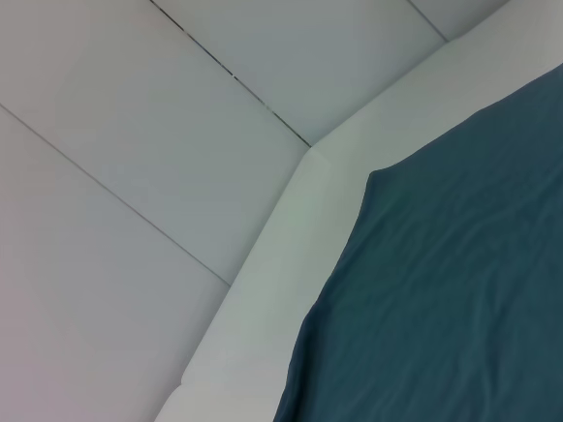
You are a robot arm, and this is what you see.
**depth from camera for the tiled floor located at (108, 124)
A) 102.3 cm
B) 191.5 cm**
A)

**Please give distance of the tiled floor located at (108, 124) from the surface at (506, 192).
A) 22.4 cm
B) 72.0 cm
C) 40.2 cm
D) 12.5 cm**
B)

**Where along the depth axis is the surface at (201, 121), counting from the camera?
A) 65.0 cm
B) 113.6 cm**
B)

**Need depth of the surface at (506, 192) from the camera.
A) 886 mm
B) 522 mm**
B)

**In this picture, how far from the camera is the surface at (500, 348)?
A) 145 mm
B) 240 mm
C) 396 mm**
C)

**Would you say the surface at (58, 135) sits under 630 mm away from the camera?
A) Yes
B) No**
B)

